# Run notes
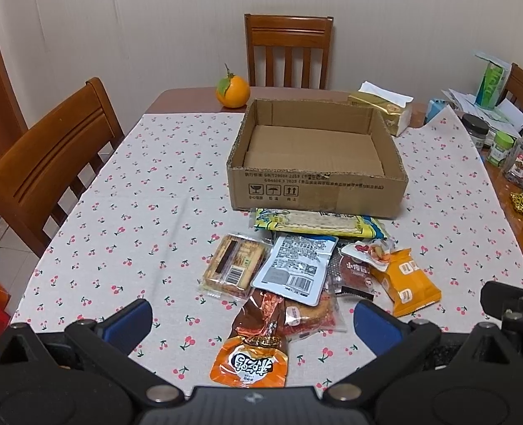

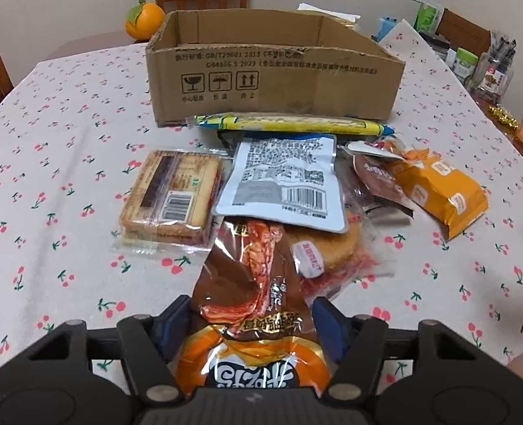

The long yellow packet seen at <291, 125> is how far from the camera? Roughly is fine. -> 24 centimeters
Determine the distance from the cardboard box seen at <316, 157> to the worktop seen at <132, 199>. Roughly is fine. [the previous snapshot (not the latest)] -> 33 centimeters
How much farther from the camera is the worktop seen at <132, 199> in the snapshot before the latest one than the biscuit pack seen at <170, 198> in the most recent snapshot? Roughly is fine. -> 30 centimeters
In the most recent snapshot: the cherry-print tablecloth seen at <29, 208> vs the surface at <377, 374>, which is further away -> The cherry-print tablecloth seen at <29, 208>
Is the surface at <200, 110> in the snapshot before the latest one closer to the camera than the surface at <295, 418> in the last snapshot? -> No
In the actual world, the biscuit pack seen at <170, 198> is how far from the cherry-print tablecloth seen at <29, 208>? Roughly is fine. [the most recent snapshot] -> 13 centimeters
